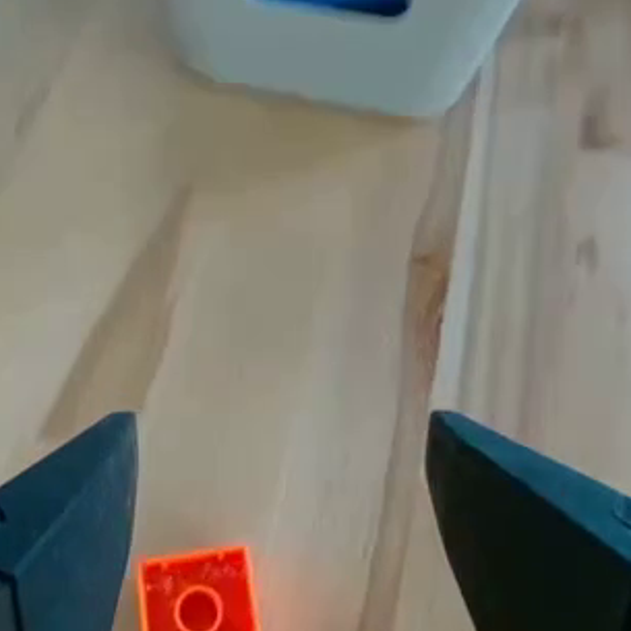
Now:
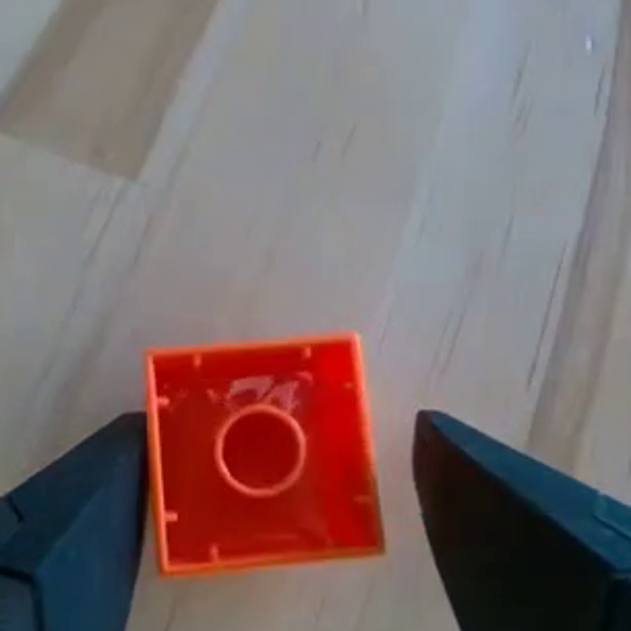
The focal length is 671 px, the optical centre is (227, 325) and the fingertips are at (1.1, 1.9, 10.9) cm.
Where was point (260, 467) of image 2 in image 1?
[198, 621]
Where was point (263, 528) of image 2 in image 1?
out of view
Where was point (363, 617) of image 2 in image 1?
out of view
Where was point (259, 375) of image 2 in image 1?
[196, 571]
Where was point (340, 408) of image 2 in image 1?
[239, 587]
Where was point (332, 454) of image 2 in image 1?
[235, 613]
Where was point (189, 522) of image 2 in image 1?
out of view
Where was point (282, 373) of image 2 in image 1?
[208, 569]
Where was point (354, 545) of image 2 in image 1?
out of view
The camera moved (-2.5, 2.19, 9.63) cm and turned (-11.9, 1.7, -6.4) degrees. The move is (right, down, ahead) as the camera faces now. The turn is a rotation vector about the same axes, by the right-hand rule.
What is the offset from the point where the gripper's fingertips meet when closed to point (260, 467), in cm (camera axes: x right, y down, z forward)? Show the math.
In image 1: (198, 621)
Lens distortion: small
Corrected for the turn = (198, 621) rotated by (11.9, -1.7, 6.4) degrees = (157, 461)
Shift in x = 157 - 260 = -103 px
Pixels from centre = 157 - 227 = -70 px
Depth = (focal length × move right - pixels from centre × move ahead) / shift = (671 × (-2.5) - (-70) × 9.63) / (-103) = (-1677.5 - (-674.1)) / (-103) = -1003.4 / (-103) = 9.7 cm
Right of the camera = (x - centre x) × depth / focal length = (260 - 227) × 9.7 / 671 = 0.5 cm
Down from the camera = (y - centre y) × depth / focal length = (467 - 325) × 9.7 / 671 = 2.1 cm
Offset = (right, down, depth) - fingertips = (0.5, 2.1, 9.7) - (1.1, 1.9, 10.9) = (-0.6, 0.2, -1.2) cm
Between the fingers? yes
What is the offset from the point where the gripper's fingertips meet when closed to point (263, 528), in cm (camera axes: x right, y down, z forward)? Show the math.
In image 1: out of view, so can't triangulate
Estimated depth ≈ 9.3 cm
Right of the camera = (x - centre x) × depth / focal length = (263 - 227) × 9.3 / 671 = 0.5 cm
Down from the camera = (y - centre y) × depth / focal length = (528 - 325) × 9.3 / 671 = 2.8 cm
Offset = (right, down, depth) - fingertips = (0.5, 2.8, 9.3) - (1.1, 1.9, 10.9) = (-0.6, 0.9, -1.6) cm
Between the fingers? yes
